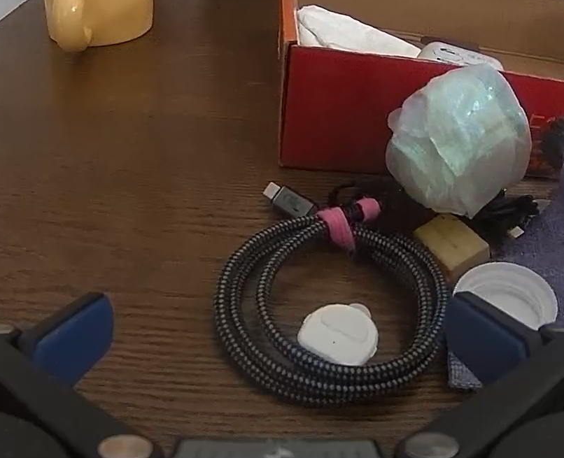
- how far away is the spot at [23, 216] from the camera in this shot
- About 23.5 cm.
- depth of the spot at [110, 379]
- About 17.7 cm.
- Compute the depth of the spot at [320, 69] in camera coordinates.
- About 23.8 cm.
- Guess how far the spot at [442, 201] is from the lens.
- About 20.7 cm.
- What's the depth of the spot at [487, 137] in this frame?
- About 19.8 cm.
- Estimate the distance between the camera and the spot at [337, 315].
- About 19.3 cm.
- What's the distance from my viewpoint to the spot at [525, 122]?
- About 20.2 cm.
